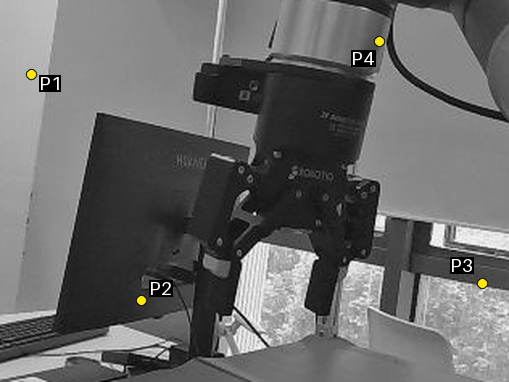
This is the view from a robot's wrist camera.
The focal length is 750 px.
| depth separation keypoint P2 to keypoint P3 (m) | 1.53 |
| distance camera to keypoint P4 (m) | 0.49 |
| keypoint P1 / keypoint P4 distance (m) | 2.13 |
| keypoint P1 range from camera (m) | 2.44 |
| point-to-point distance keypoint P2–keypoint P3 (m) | 1.83 |
